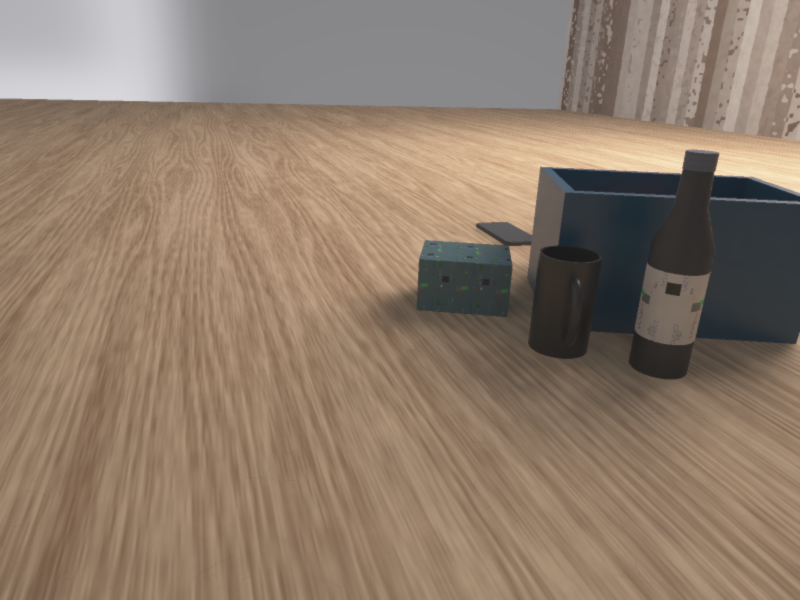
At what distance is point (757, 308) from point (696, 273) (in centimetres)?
19.0

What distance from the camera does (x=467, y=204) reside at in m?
1.438

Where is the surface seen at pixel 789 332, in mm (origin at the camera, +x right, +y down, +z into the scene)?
(470, 39, 728)

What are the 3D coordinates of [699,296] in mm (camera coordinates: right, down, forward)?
(300, -4, 605)

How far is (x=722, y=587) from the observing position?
37.6cm

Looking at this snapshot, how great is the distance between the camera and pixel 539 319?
673 millimetres

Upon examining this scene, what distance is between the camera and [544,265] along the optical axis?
0.653 meters

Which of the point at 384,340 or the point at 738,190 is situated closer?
the point at 384,340

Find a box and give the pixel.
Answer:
[464,278]

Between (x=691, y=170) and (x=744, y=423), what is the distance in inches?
9.53

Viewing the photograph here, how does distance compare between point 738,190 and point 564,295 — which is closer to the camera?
point 564,295

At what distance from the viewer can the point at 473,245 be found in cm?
83.6

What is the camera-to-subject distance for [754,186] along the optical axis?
827 millimetres

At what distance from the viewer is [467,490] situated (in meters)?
0.454

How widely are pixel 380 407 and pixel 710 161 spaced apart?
38.7 cm

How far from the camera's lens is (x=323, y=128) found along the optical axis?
3.086 metres

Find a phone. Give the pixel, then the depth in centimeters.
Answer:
[506,233], 115.7 centimeters

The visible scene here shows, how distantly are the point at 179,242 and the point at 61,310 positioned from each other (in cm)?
32.3
